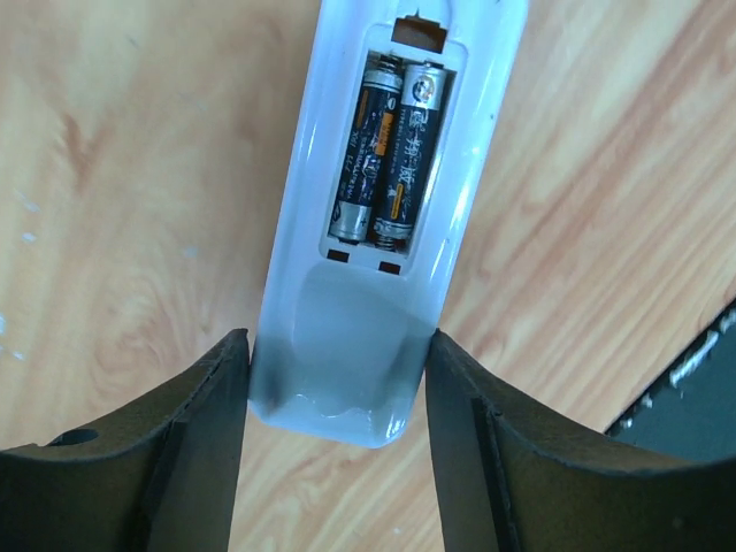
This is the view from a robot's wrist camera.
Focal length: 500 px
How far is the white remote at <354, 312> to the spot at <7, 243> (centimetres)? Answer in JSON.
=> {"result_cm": 12.2}
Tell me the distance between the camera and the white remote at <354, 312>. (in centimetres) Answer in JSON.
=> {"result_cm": 12.9}
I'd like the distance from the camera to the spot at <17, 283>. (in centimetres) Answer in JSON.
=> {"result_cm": 16.4}
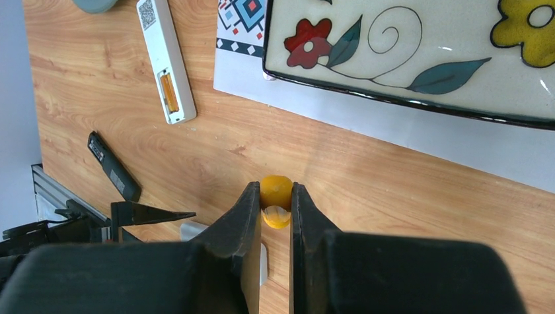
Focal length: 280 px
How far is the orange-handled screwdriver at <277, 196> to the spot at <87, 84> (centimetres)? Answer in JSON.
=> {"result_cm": 49.5}
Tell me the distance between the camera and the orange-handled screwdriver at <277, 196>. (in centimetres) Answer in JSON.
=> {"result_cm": 12.3}
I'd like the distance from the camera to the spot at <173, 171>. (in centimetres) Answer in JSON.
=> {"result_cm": 38.1}
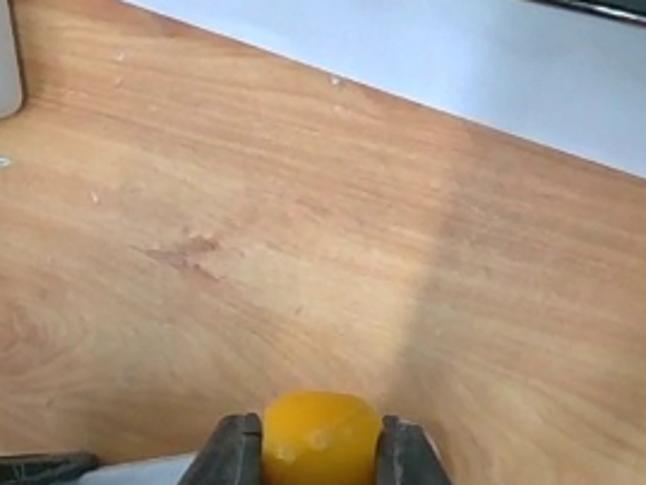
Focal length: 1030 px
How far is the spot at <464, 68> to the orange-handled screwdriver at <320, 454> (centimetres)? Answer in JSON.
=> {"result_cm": 14.2}
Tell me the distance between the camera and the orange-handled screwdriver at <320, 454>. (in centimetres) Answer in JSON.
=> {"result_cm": 12.2}
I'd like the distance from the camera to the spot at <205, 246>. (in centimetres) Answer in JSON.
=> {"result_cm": 28.4}
